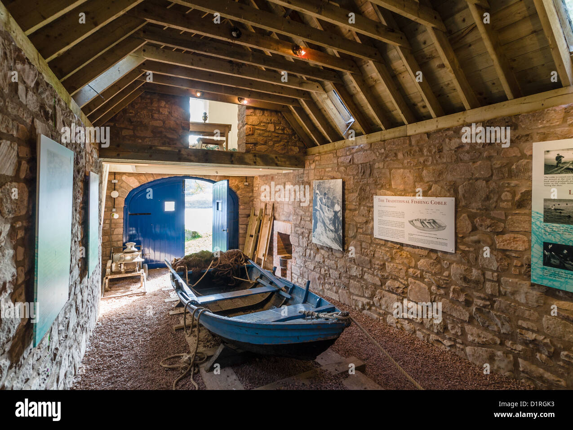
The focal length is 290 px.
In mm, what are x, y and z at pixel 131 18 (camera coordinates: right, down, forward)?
(-1394, -1770, 2563)

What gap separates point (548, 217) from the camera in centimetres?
245

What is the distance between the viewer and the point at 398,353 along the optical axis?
10.8 ft

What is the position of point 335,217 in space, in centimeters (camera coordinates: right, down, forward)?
(83, 5, 480)

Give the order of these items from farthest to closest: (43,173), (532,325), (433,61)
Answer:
(433,61), (532,325), (43,173)

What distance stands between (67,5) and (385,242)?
387 cm

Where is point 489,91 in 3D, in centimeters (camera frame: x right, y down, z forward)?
(206, -126, 291)

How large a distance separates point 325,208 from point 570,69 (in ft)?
11.0

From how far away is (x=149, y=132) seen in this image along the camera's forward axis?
4.46 meters

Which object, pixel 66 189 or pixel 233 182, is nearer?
pixel 66 189

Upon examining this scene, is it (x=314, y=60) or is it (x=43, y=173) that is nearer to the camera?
(x=43, y=173)

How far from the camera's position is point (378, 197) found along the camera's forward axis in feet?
13.3

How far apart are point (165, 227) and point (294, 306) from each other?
5221mm

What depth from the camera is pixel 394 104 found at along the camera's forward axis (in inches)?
139

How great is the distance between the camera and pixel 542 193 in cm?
249

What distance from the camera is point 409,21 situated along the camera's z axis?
2.99 m

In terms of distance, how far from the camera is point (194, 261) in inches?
187

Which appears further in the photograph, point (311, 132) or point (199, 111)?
point (199, 111)

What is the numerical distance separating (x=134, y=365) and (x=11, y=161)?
253cm

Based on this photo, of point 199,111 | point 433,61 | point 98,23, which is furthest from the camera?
point 199,111

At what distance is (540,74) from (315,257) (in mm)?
3919

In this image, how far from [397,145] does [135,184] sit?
592 centimetres

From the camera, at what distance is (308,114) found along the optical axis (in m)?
5.11
